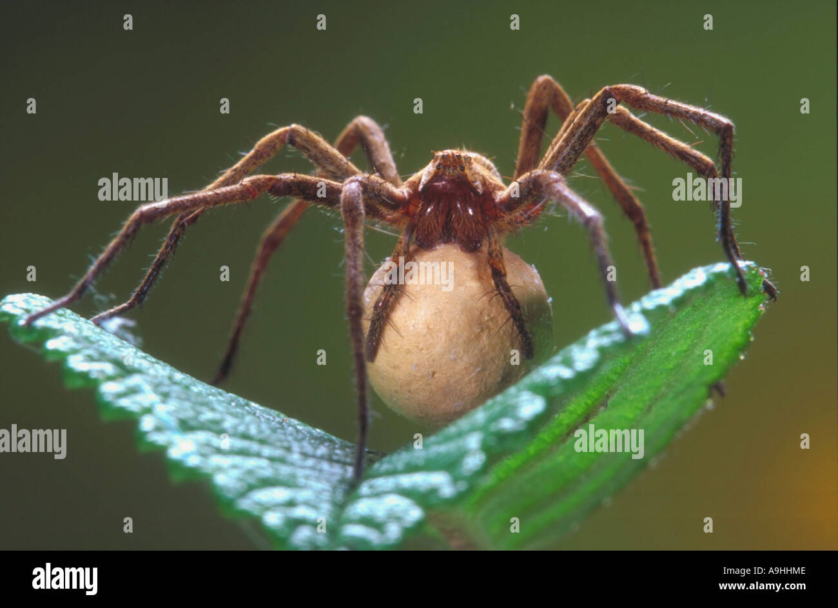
**Quick one: depth of the spider at pixel (x=436, y=206)? Don't use digits.**
Six centimetres

**What is the distance between the camera and the spider's egg sac? Don't use digits.**
Five centimetres

**What's the z-distance of the surface at (x=476, y=186) from the camera? Don't use digits.**
Six centimetres

**Is the separation between the surface at (x=685, y=349) and the camera under 7.2 centimetres? (Y/N)**
Y

**Could you estimate how far the surface at (x=476, y=284) is from the camera? Don't use digits.**
Five centimetres

**Tell me how far into the scene the surface at (x=436, y=394) sits, measured from the camera. Don't use digits.**
Five centimetres

